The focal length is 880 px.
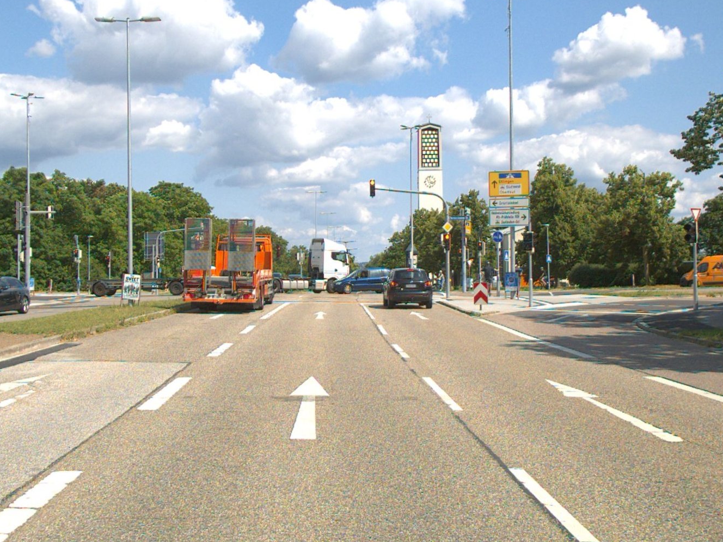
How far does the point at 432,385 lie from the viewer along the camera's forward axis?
39.5ft

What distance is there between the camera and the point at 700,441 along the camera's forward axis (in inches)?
327

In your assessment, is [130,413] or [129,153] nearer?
[130,413]

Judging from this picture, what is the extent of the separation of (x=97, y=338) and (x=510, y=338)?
30.8 ft

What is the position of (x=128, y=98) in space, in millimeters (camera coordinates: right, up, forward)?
(-8476, 6002, 31846)

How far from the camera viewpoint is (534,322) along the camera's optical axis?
2640cm

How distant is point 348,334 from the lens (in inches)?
856

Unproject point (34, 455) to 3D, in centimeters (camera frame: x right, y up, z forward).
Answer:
(-267, -143, 712)

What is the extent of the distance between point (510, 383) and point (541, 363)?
311 centimetres

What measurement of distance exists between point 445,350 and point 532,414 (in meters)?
7.89

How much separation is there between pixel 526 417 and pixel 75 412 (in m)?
4.86

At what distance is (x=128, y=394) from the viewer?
10965mm

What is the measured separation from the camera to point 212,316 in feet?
94.6

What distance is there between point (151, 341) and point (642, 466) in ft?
44.1

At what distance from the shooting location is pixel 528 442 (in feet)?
26.7

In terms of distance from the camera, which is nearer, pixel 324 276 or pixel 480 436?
pixel 480 436

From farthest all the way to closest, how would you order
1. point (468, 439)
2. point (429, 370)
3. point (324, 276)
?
point (324, 276) > point (429, 370) > point (468, 439)

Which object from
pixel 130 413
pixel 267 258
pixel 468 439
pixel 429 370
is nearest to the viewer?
pixel 468 439

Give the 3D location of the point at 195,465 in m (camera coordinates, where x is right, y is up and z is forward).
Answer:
(-1.32, -1.47, 6.95)

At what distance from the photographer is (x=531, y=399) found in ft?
35.5

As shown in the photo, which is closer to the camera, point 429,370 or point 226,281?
point 429,370

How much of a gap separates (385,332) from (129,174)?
1404 cm

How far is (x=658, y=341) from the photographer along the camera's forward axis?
65.3 feet
